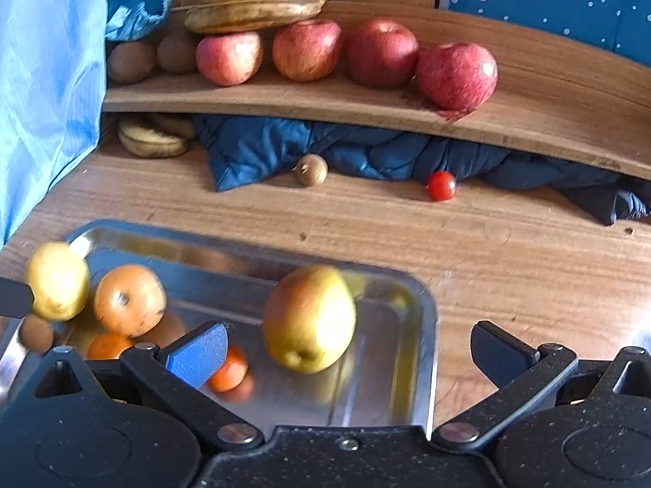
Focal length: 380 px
(1) Find the depth of the cherry tomato. (in cm) Format: JSON
Solution: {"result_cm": 31.7}
(2) I'm about to grab the small kiwi. How wide is it? (in cm) Format: JSON
Solution: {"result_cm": 3.1}
(3) Let me know the depth of the small kiwi. (in cm) Format: JSON
Solution: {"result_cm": 32.0}
(4) the orange apple-shaped fruit near 129,299 vs the dark blue quilted jacket, which is further away
Format: JSON
Solution: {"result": "dark blue quilted jacket"}
(5) Find the distance between the yellow fruit near 57,282 and the camera. (in cm) Format: JSON
Solution: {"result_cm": 19.6}
(6) camera to the green-yellow pear distance pls
(in cm) Format: JSON
Solution: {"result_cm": 18.8}
